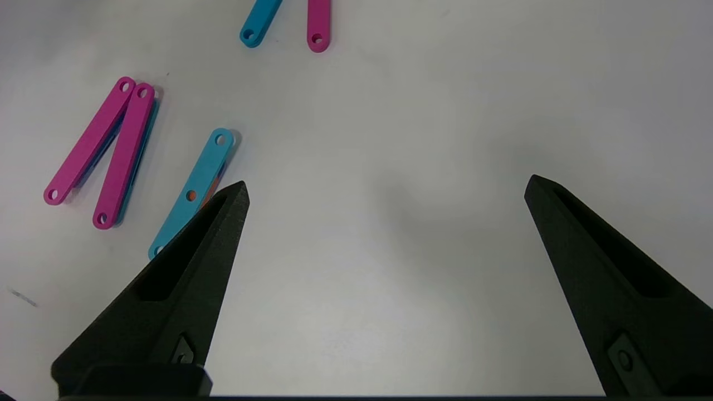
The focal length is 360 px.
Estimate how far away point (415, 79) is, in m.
0.280
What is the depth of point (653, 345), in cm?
6.8
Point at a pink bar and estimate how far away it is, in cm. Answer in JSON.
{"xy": [97, 131], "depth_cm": 31.2}
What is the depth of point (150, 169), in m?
0.310
